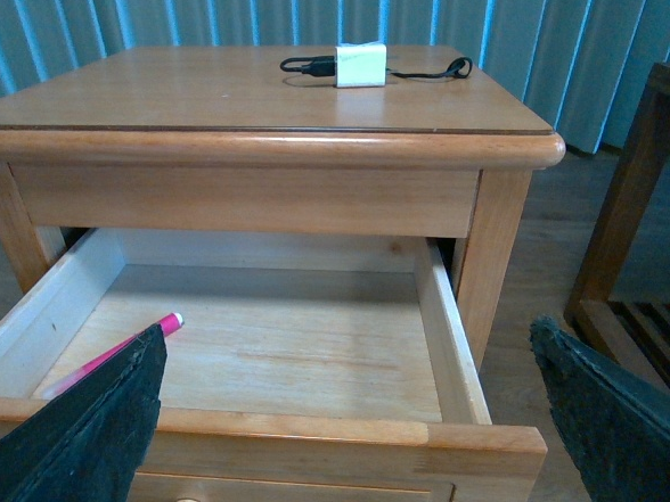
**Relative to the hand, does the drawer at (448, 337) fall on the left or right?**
Right!

